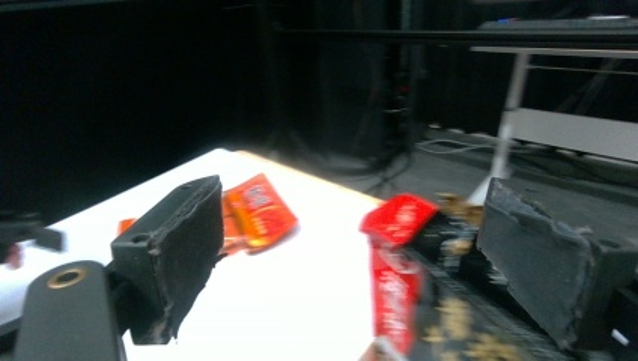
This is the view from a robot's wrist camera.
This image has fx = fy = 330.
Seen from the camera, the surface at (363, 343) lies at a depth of 0.335 metres.
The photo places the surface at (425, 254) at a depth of 0.184 metres.
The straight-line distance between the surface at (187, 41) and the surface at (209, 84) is 0.204 metres.
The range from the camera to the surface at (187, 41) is 1.265 metres.
